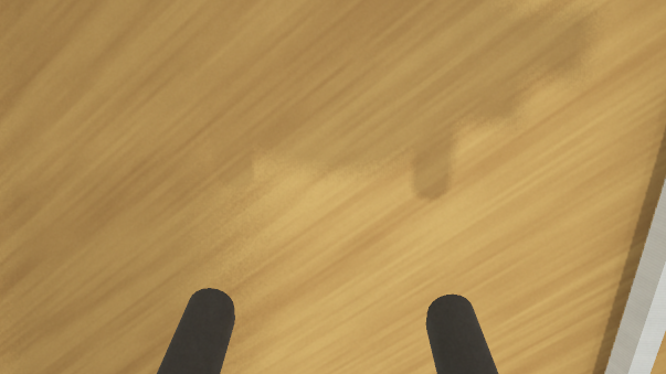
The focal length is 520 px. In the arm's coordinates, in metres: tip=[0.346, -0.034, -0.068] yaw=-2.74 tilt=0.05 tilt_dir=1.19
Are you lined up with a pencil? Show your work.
Pencil: at (654, 276)
Where the gripper would land: (337, 227)
Gap right in the picture ≈ 0.066 m
Gap up in the picture ≈ -0.004 m
Picture right, in the arm's axes = (cos(yaw), sin(yaw)) = (cos(-2.74), sin(-2.74)) = (-0.920, -0.391)
Picture up, in the arm's axes = (-sin(yaw), cos(yaw)) = (0.391, -0.920)
Move = gap right × picture right + gap up × picture up = 0.066 × (-0.920, -0.391) + (-0.004) × (0.391, -0.920) = (-0.062, -0.022) m
New position = tip + move = (0.346, -0.034) + (-0.062, -0.022) = (0.284, -0.056) m
Distance to move = √((-0.062)² + (-0.022)²) = 0.066 m
Lined up (within 0.02 m)? 0.066 ≥ 0.02, so no
